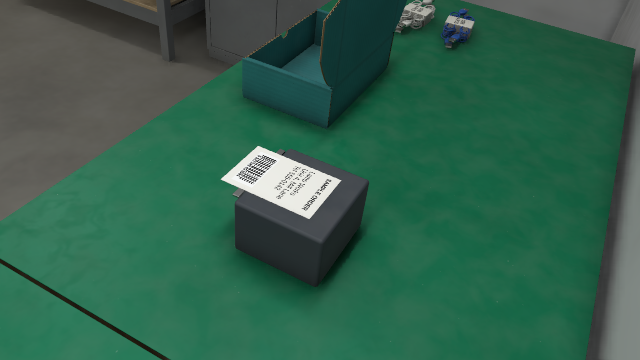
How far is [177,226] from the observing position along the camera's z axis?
2.120 feet

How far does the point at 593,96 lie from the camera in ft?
3.249

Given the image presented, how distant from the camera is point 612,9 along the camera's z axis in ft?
6.848

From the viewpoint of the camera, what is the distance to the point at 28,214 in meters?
0.638

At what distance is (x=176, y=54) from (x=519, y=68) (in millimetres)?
1917

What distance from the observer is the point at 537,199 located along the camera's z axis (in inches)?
29.48

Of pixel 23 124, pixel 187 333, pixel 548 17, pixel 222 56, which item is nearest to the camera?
pixel 187 333

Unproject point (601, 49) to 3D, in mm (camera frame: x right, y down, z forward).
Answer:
(602, -279, 1153)

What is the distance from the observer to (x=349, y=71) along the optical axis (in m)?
0.821

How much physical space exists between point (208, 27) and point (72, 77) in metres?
0.636

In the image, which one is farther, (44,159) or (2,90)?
(2,90)

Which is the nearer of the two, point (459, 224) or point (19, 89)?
point (459, 224)

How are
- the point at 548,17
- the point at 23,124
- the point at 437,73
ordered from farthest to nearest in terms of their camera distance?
the point at 548,17 > the point at 23,124 > the point at 437,73

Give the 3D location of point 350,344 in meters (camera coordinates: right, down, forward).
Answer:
(0.031, 0.166, 0.545)

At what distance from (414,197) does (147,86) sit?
189.4cm

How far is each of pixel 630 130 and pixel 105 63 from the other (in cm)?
220.3

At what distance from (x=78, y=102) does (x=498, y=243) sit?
1995mm

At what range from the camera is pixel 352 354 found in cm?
53.7

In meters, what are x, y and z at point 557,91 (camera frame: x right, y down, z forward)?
(0.437, -0.163, 0.992)

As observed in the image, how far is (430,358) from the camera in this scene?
0.542m

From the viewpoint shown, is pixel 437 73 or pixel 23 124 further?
pixel 23 124

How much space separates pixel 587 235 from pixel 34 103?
2136 mm

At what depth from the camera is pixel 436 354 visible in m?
0.546
